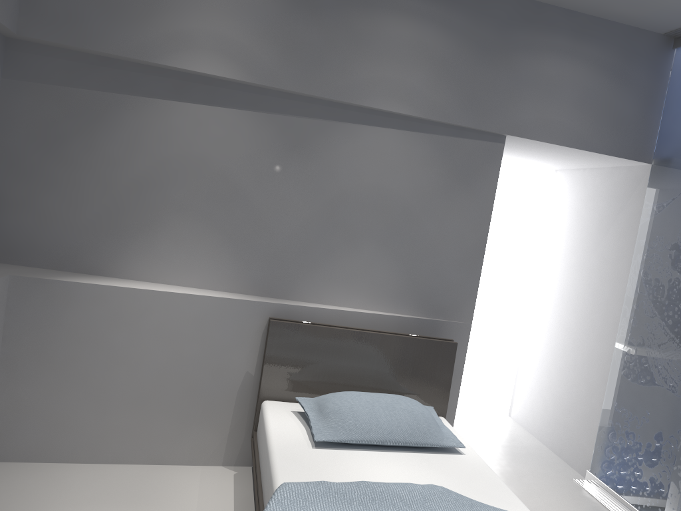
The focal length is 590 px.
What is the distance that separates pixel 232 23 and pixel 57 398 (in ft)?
6.64

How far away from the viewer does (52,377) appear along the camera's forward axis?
2.82 meters

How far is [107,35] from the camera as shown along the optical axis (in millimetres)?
2837

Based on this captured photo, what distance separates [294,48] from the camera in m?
3.03

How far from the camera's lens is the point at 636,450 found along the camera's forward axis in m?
3.31

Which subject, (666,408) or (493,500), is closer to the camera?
(493,500)

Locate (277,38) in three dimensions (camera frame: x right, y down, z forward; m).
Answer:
(-0.32, -1.11, 3.01)

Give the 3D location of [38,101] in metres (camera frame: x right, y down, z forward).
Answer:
(-1.49, -0.76, 2.91)

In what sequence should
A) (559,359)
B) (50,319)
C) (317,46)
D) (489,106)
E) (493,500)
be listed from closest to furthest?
(493,500) → (50,319) → (317,46) → (489,106) → (559,359)

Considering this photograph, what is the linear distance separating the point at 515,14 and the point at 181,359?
8.48ft

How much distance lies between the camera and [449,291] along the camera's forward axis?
3.41m

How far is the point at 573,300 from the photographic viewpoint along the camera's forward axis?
4138mm

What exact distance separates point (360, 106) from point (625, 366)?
7.13 feet

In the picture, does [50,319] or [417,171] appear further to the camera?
[417,171]

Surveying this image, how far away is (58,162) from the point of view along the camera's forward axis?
2.95 meters

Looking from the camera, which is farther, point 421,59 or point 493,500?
point 421,59

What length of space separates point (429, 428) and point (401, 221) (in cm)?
116

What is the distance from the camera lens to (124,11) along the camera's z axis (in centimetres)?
284

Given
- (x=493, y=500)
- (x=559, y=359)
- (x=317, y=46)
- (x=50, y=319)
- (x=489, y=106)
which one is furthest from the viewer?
(x=559, y=359)

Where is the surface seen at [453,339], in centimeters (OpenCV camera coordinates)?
(66, 49, 343)

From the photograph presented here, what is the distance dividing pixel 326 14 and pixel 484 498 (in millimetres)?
2399

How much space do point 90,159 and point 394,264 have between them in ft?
5.57

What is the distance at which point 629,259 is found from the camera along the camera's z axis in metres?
3.63
